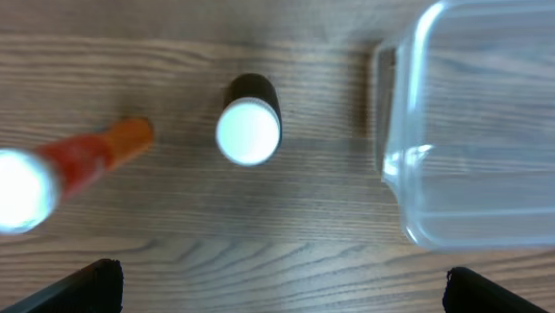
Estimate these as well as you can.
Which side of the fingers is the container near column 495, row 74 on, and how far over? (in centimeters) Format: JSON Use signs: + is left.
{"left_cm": -16.3}
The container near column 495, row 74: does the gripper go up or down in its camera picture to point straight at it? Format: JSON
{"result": "up"}
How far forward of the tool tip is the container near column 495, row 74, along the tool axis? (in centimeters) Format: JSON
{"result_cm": 18.9}
